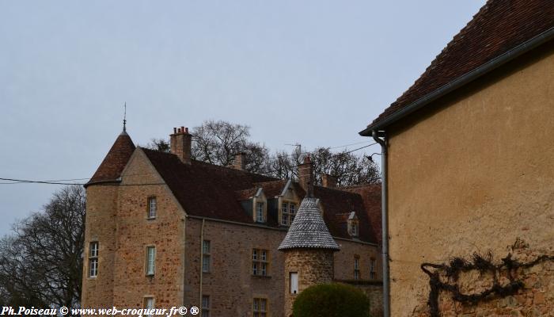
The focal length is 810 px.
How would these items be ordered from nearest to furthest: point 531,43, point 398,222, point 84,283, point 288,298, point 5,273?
point 531,43 → point 398,222 → point 288,298 → point 84,283 → point 5,273

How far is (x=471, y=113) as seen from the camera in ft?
40.8

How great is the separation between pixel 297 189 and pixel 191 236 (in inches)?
320

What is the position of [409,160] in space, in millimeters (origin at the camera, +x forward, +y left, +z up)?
(14219, -2322, -35)

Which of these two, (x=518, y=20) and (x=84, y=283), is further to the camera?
(x=84, y=283)

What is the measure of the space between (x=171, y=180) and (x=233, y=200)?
3.31 m

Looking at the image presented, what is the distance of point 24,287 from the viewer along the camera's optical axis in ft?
138

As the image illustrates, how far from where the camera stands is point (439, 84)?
515 inches

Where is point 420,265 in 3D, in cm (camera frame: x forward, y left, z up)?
(1361, -241, -178)

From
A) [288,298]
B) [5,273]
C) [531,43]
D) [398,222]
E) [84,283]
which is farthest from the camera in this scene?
[5,273]

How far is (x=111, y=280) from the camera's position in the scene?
32.9m

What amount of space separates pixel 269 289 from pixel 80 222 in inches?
570

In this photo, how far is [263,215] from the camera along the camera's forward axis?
34.8m

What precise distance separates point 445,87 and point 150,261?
21.8 meters

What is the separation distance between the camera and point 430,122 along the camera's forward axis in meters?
13.5

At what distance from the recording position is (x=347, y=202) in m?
40.3

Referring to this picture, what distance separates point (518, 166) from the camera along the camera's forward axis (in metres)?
11.3

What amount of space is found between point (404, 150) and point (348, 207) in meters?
25.8

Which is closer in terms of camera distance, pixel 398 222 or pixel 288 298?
pixel 398 222

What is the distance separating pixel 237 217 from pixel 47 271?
13.8 meters

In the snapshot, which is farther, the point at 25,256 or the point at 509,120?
the point at 25,256

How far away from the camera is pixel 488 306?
11.9 m

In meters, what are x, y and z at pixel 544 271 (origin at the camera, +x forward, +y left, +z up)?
(10.77, -3.55, -1.50)
